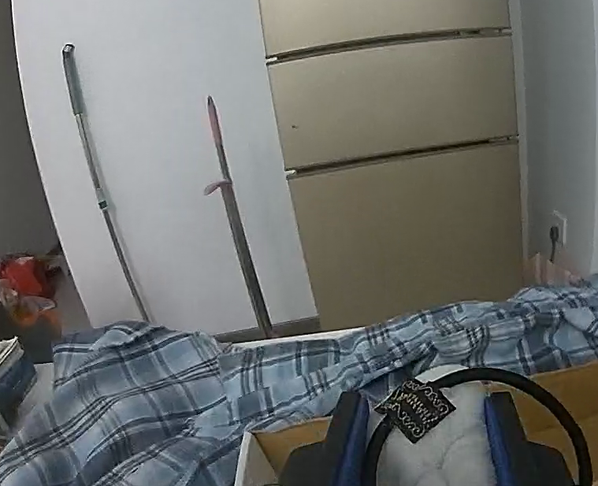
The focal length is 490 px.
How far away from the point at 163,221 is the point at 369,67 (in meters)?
0.938

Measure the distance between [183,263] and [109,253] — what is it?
282mm

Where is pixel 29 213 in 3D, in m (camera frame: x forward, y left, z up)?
(3.023, 1.921, 0.233)

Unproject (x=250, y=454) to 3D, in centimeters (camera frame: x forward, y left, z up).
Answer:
(22.6, 2.8, -10.3)

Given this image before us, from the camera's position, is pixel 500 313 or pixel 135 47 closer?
pixel 500 313

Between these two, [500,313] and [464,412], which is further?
[500,313]

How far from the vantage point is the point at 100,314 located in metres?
1.746

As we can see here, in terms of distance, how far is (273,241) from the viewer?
1.624 m

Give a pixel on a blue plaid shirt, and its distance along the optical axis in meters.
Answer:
[113,443], 0.277 meters

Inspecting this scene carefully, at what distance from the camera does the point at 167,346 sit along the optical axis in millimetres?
382

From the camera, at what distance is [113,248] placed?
1649mm

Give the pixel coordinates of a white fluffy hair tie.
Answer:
[440,471]

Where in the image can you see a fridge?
(381, 50)

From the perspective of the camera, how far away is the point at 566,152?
123.2cm

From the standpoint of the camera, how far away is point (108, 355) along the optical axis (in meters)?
0.348

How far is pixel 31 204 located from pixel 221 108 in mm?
2293

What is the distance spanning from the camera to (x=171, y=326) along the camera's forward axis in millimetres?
1759

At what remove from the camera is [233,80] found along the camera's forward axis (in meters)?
1.441

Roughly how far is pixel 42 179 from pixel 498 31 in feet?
4.954

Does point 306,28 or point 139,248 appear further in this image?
point 139,248
